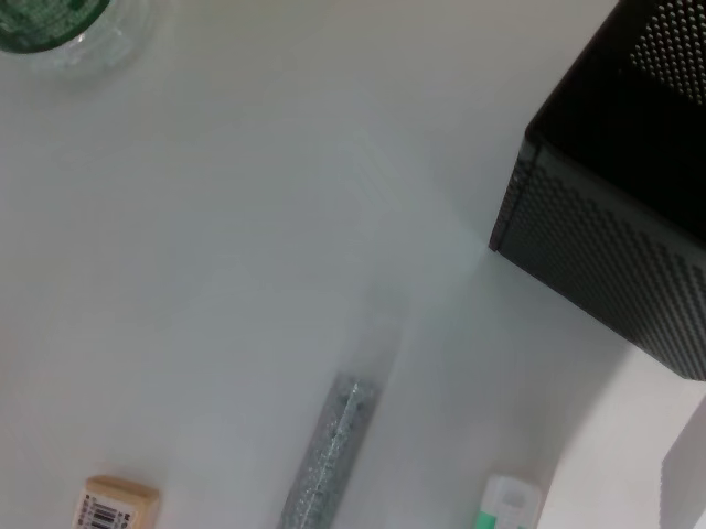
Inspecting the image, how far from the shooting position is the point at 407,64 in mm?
223

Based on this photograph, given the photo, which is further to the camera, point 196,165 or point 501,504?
point 196,165

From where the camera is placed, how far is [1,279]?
23.1 cm

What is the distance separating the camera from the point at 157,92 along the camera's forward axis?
234mm

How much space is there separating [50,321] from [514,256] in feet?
0.505

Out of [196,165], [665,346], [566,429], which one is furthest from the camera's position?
[196,165]

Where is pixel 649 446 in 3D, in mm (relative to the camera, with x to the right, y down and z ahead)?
(84, 53, 197)

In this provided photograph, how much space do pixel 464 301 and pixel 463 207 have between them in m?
0.030

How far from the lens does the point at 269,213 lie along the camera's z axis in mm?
222

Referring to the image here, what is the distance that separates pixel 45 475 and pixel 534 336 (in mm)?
163

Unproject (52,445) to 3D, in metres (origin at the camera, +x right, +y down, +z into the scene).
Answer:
(-0.100, 0.059, 0.220)

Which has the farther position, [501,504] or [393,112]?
[393,112]

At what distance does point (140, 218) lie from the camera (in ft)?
0.747

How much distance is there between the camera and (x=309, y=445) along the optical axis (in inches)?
7.94

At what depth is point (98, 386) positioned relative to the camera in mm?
221

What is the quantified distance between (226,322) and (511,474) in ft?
0.330

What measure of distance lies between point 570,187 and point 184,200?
0.148 metres

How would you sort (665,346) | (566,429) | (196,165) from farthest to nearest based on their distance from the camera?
(196,165)
(566,429)
(665,346)

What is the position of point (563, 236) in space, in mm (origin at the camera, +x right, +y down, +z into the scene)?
(43, -6, 143)

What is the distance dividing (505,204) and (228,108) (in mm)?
119

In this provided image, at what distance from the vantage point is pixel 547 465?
0.199 m

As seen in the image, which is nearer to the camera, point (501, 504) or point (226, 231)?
point (501, 504)

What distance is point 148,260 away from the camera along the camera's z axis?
22.5 cm
